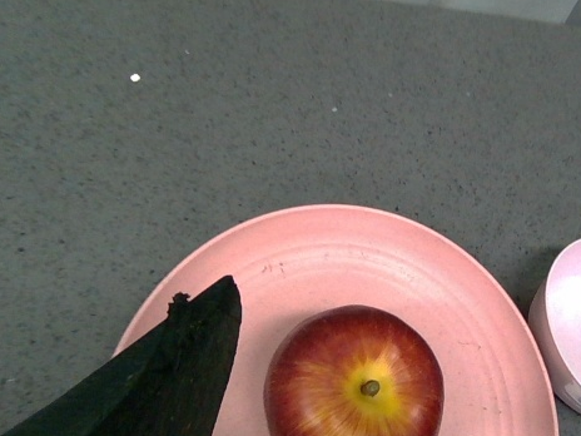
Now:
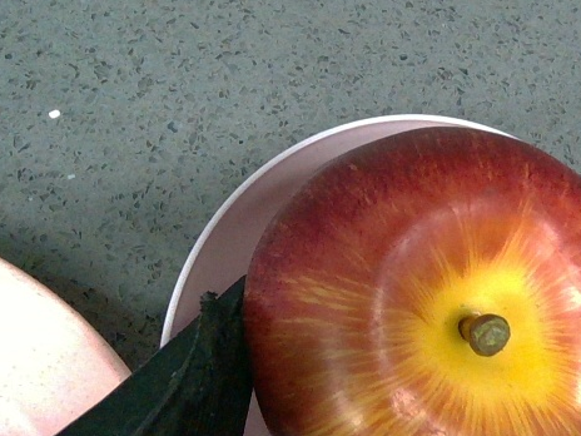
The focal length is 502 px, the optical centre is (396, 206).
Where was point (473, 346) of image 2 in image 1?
moved
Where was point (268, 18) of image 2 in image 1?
[526, 182]
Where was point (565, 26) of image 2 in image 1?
out of view
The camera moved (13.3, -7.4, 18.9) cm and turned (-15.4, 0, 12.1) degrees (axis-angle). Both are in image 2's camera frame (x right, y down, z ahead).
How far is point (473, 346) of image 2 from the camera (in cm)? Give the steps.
In image 1: it moved, so can't triangulate
Depth ~ 7.3 cm
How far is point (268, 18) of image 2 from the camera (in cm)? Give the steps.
In image 1: (526, 182)
Lens distortion: small
Without the rotation = (526, 182) rotated by (15.4, 0, -12.1) degrees = (510, 13)
Parallax in x = 510 - 268 = 242 px
Pixels from centre = 510 - 396 = 114 px
Depth = (focal length * move right - pixels from centre * move ahead) / parallax = (502 * 13.3 - 114 * 18.9) / 242 = (6676.6 - 2154.6) / 242 = 4522 / 242 = 18.7 cm
